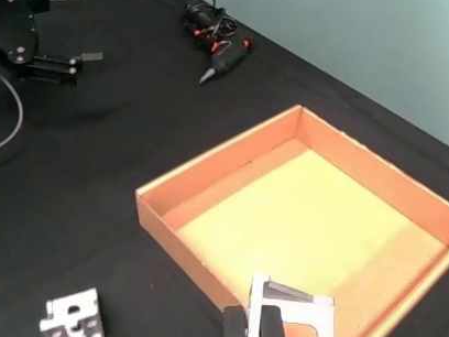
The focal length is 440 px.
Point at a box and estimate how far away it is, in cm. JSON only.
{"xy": [291, 202], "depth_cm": 40.4}
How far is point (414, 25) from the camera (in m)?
0.733
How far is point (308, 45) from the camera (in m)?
0.935
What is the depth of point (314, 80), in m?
0.555
